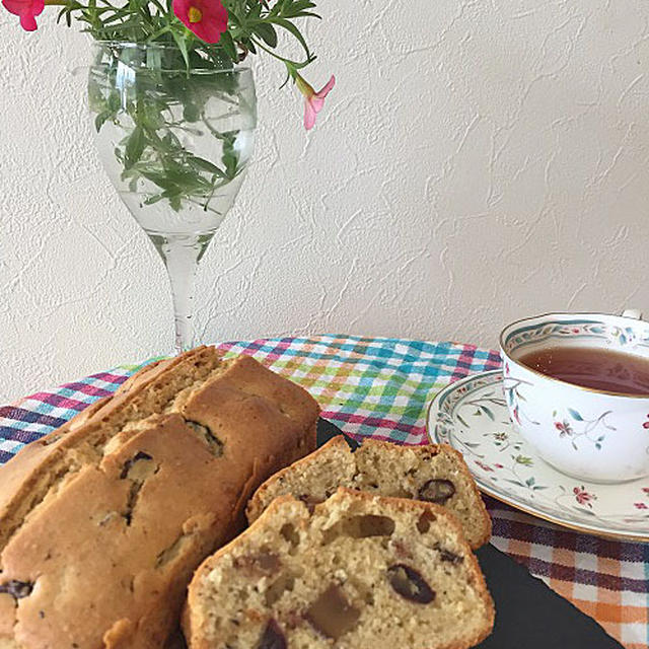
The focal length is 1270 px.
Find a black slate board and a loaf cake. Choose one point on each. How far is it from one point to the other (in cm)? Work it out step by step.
Black slate board: at (521, 598), depth ≈ 43.3 cm
Loaf cake: at (342, 579), depth ≈ 40.5 cm
Difference in the image plane ≈ 6.3 cm
Depth difference = 43.3 - 40.5 = 2.8 cm
Straight-line distance = √(difference in the image plane² + depth difference²) = √(6.3² + 2.8²) = 6.9 cm
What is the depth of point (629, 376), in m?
0.511
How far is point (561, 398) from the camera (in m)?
0.487
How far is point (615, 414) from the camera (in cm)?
47.7
